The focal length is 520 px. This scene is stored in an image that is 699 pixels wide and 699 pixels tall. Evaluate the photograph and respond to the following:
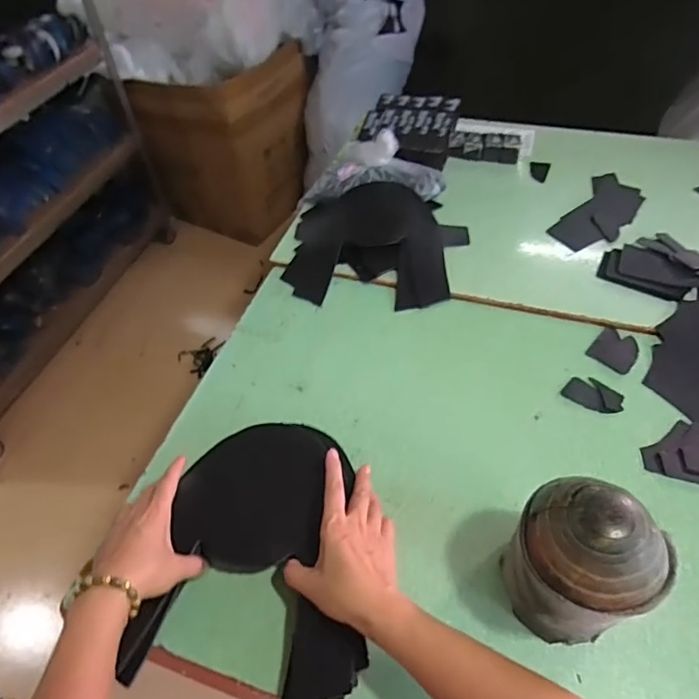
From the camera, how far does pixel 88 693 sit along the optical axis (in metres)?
0.357

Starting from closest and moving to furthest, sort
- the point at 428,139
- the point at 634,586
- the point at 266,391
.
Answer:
1. the point at 634,586
2. the point at 266,391
3. the point at 428,139

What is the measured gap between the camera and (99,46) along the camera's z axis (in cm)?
147.3

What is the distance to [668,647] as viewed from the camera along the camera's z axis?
1.502 feet

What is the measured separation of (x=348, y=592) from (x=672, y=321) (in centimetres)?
55.8

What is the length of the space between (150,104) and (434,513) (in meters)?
1.588

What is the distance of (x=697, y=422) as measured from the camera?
59.4cm

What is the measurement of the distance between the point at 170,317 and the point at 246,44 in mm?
914

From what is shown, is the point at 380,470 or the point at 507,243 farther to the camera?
the point at 507,243

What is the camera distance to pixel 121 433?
1603 mm

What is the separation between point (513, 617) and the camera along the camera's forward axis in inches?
18.89

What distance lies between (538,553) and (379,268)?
491 mm

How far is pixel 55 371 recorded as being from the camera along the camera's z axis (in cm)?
159.5

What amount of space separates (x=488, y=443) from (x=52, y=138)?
1.558 m

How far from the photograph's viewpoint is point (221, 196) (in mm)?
1816

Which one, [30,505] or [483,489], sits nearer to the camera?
[483,489]

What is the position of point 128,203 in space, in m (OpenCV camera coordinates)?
(-0.762, -0.504, 1.779)

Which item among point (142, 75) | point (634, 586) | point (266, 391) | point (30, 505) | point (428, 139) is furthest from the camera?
point (142, 75)

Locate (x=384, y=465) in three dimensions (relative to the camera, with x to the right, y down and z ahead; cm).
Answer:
(3.9, 13.2, 58.6)

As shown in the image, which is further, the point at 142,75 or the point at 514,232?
the point at 142,75

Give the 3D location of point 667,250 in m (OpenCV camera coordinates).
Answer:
(0.467, -0.146, 0.759)

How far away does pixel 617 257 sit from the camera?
0.758 metres

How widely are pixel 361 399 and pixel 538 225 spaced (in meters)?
0.439
